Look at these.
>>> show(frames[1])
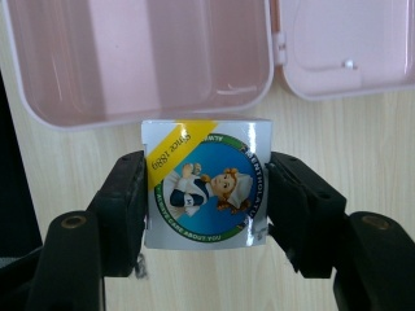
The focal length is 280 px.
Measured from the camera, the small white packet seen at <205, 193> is 9.5cm away.
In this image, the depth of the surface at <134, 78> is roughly 28.8cm.
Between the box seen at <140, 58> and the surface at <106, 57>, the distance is 3.4cm.
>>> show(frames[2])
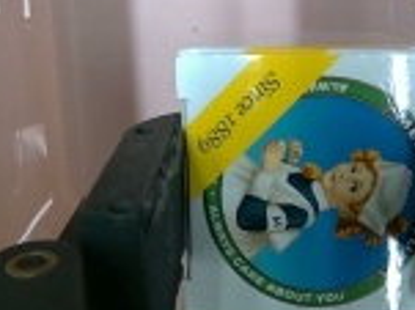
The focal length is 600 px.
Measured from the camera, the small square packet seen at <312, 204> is 9.5cm away.
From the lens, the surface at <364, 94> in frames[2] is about 9.1cm away.
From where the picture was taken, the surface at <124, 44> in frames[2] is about 20.8cm away.
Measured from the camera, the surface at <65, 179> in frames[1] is 28.7cm away.
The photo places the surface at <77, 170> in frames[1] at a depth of 28.9cm.
